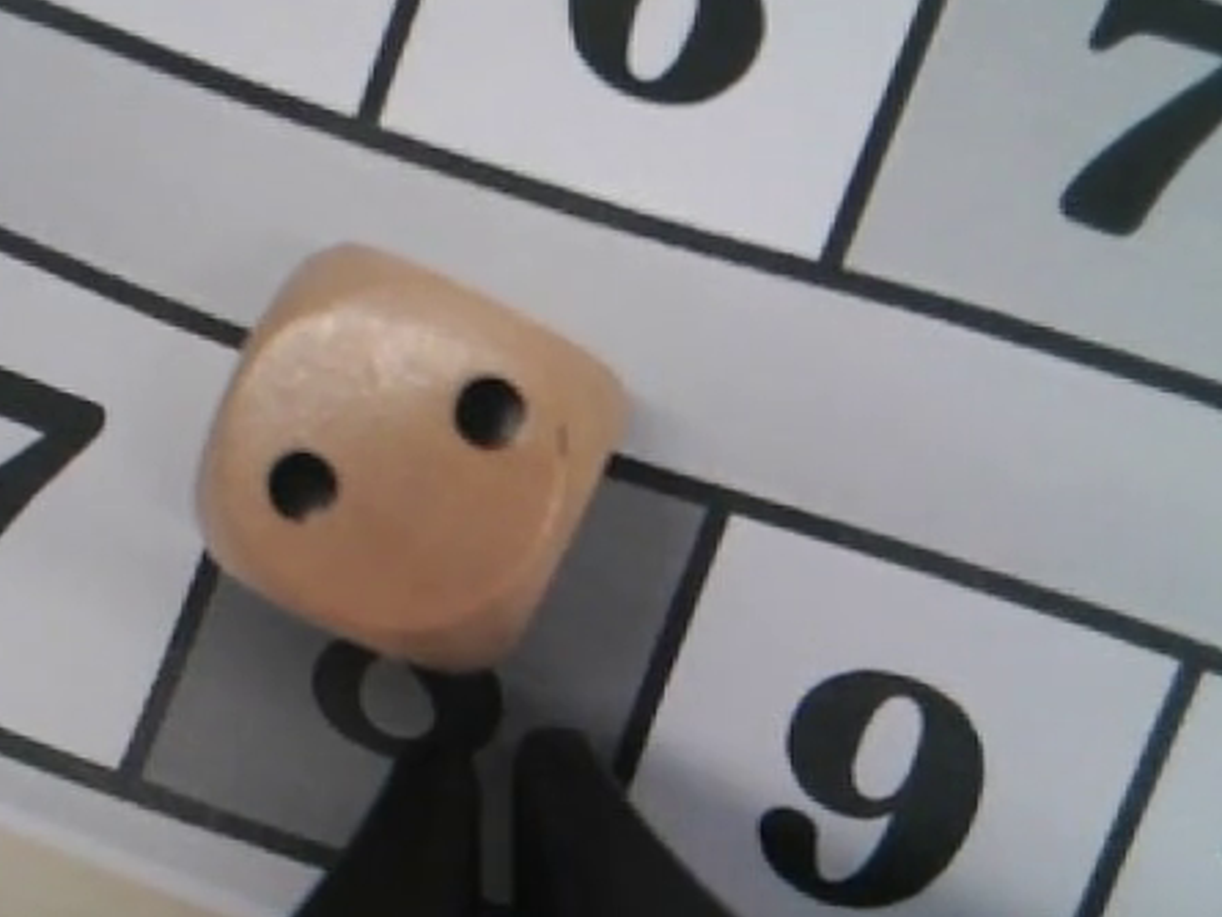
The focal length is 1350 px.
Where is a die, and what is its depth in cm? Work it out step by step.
Location: (407, 446)
Opposite edges: (234, 377), (570, 545)
Size in the image = sqrt((570 - 234)^2 + (545 - 377)^2) = 376 px
True size ≈ 3.0 cm
Depth = focal length * true size / size in the image = 1350 * 3.0 / 376 = 10.8 cm
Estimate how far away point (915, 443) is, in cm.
13.0
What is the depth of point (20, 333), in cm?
13.6
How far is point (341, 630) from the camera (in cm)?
10.9
